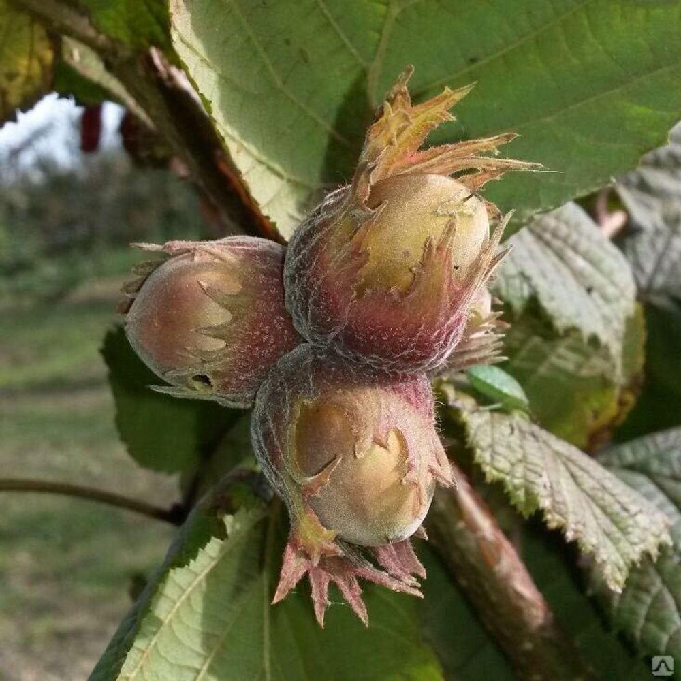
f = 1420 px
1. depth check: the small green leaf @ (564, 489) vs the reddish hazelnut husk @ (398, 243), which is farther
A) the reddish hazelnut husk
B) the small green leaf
B) the small green leaf
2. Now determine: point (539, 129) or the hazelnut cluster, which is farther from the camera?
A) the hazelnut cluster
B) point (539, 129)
B) point (539, 129)
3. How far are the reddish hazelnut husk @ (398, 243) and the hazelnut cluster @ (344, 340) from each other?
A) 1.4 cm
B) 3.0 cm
A) 1.4 cm
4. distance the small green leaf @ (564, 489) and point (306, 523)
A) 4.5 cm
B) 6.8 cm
B) 6.8 cm
